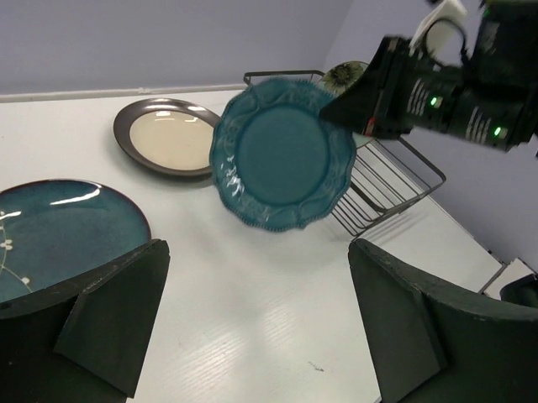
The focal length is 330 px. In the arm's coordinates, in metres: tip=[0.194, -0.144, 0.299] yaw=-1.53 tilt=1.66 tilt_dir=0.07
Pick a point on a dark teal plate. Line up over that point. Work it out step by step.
Dark teal plate: pixel (281, 161)
Where the gripper would land: (181, 402)
Offset right in the image ≈ 0.065 m
Offset up in the image ≈ 0.255 m
Image right, in the arm's axes = (cos(yaw), sin(yaw)) = (cos(-1.53), sin(-1.53)) = (0.041, -0.999)
Image up, in the arm's axes = (-sin(yaw), cos(yaw)) = (0.999, 0.041)
Move = offset right * image right + offset up * image up = 0.065 * (0.041, -0.999) + 0.255 * (0.999, 0.041) = (0.257, -0.054) m
New position = tip + move = (0.194, -0.144) + (0.257, -0.054) = (0.451, -0.198) m
Length of the move = sqrt(0.257^2 + (-0.054)^2) = 0.263 m
Lined up to begin with (within 0.02 m)? 0.263 >= 0.02, so no
